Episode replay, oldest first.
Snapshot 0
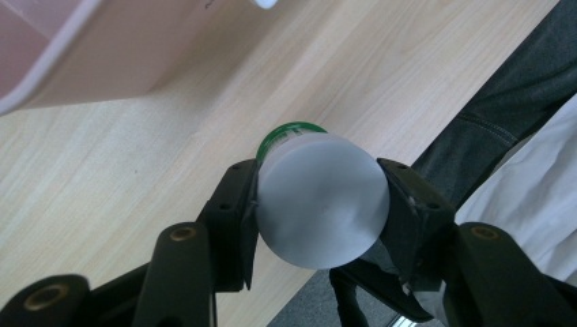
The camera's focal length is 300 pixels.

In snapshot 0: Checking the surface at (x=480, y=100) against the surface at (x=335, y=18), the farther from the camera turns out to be the surface at (x=480, y=100).
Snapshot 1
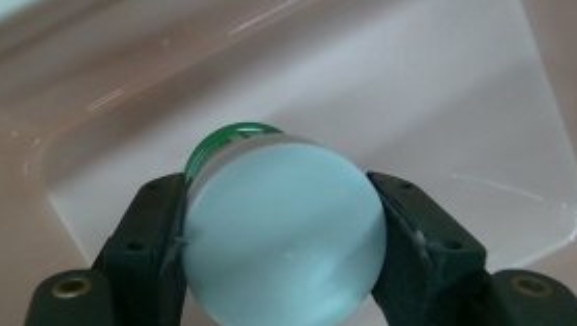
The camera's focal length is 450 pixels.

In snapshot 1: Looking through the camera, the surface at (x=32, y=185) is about 165 millimeters away.
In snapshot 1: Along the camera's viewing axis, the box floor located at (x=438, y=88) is 192 millimeters out.
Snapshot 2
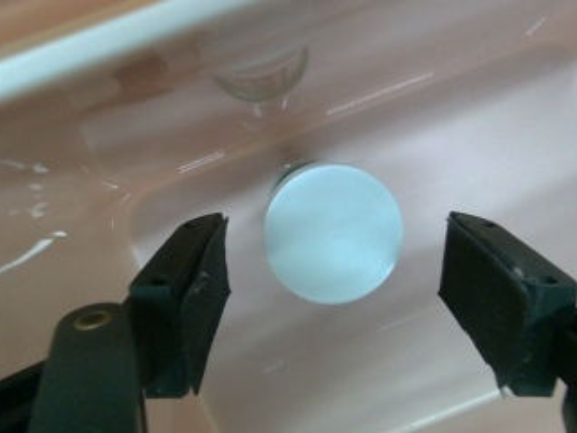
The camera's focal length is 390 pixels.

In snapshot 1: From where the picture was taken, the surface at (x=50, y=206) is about 168 millimeters away.
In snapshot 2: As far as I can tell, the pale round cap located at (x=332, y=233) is 108 millimeters from the camera.
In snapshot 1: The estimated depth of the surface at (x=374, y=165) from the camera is 192 millimeters.
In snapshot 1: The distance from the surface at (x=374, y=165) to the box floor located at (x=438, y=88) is 40 millimeters.
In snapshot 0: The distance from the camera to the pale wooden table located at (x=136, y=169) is 205 millimeters.
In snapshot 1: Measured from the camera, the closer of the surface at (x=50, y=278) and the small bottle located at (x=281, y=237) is the surface at (x=50, y=278).
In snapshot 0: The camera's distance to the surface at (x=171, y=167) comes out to 209 millimeters.
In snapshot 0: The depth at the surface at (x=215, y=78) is 200 millimeters.
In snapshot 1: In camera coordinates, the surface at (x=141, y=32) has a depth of 164 millimeters.
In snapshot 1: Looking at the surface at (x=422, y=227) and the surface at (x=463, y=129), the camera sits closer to the surface at (x=422, y=227).
